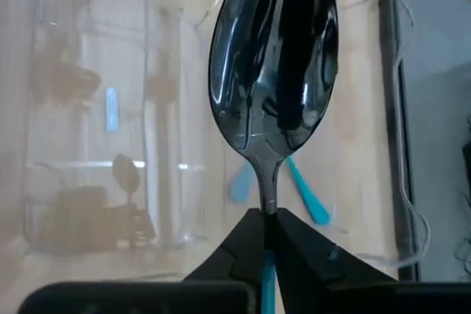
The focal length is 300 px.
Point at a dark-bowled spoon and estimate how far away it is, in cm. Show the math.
Position in the image: (273, 59)
Opposite edges: (211, 107), (325, 107)
Size in the image = 325 - 211 = 114 px
True size ≈ 3.7 cm
Depth = focal length × true size / size in the image = 300 × 3.7 / 114 = 9.7 cm
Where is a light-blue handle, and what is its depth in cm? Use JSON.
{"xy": [316, 209], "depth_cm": 34.2}
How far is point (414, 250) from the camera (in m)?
0.402
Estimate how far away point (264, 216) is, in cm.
9.8
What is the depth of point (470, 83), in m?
2.275
